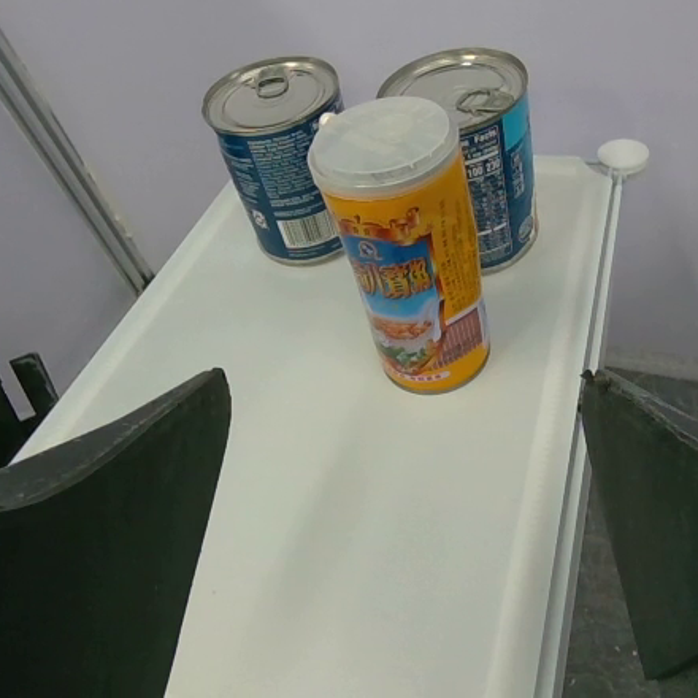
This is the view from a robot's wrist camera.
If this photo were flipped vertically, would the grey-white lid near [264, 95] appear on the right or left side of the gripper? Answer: left
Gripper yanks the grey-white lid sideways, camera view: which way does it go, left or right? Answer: right
